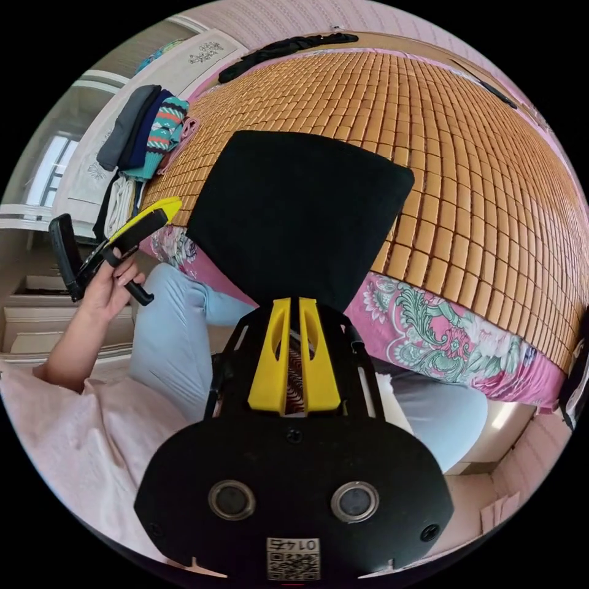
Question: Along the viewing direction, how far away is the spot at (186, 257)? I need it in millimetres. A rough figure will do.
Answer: 325 mm

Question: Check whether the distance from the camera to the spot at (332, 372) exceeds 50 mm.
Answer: yes

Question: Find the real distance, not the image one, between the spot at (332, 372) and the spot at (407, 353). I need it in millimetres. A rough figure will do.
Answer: 171 mm

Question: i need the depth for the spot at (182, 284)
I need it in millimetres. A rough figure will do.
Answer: 370 mm

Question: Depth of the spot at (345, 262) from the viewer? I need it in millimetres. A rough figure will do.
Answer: 169 mm

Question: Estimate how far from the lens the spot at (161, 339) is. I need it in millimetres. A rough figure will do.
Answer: 273 mm

